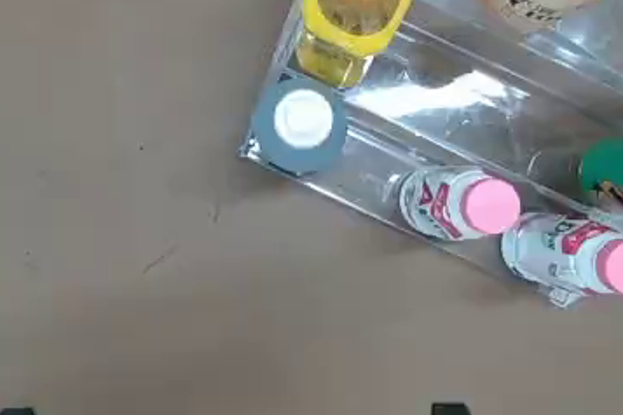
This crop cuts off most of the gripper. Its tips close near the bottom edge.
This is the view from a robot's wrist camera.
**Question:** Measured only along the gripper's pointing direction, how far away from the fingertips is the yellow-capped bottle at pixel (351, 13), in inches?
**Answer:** 9.7 inches.

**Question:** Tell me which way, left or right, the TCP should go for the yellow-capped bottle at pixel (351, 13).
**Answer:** It's right for the yellow-capped bottle at pixel (351, 13).

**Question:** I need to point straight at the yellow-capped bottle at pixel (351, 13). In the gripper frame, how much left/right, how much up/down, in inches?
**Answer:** Go 2.0 inches to the right and 4.7 inches up.

